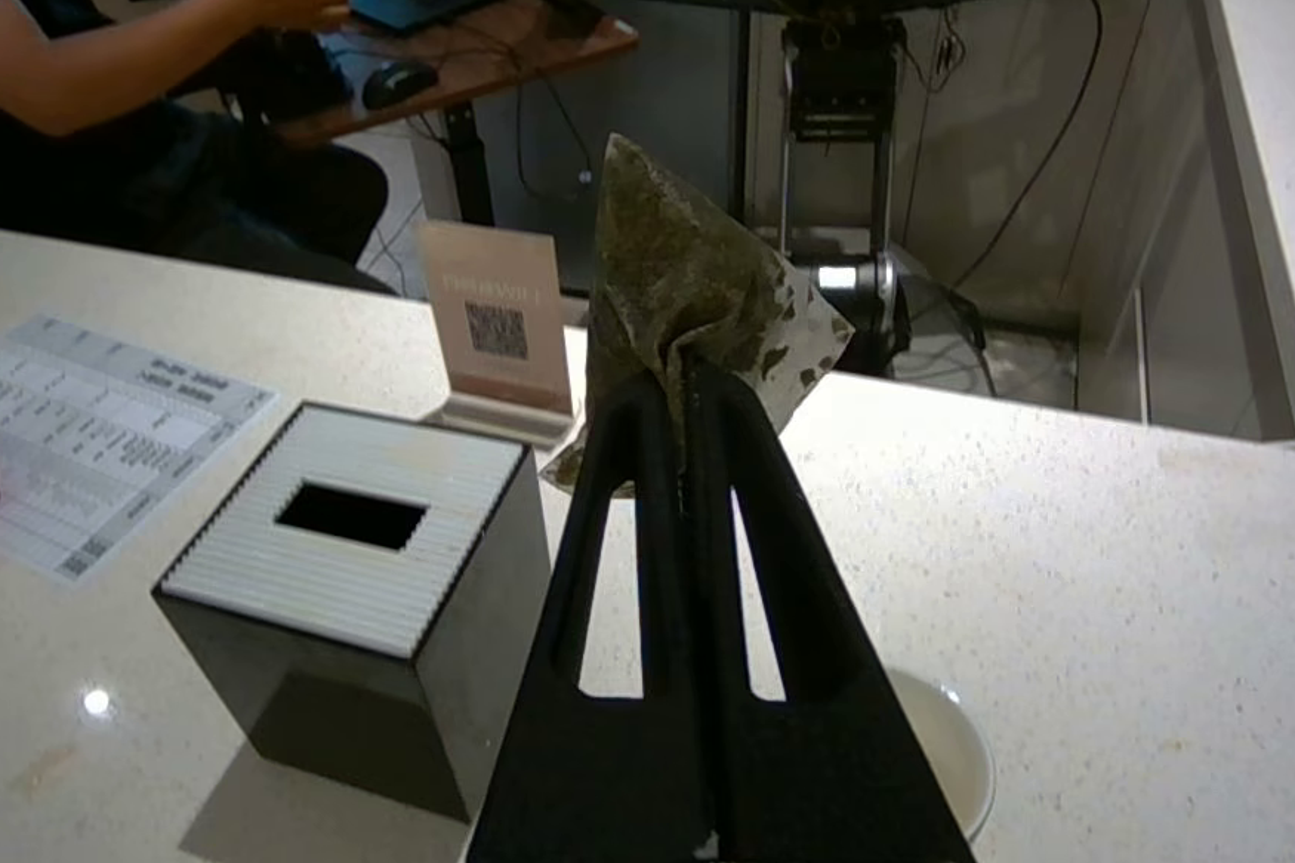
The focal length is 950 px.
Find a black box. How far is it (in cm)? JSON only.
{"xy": [358, 594], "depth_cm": 41.5}
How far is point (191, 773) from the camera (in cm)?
52.9
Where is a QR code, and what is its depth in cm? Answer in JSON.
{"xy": [493, 326], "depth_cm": 65.5}
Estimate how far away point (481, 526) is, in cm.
43.6
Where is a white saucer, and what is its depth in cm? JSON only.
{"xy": [949, 739], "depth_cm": 41.5}
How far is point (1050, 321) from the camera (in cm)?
175.5
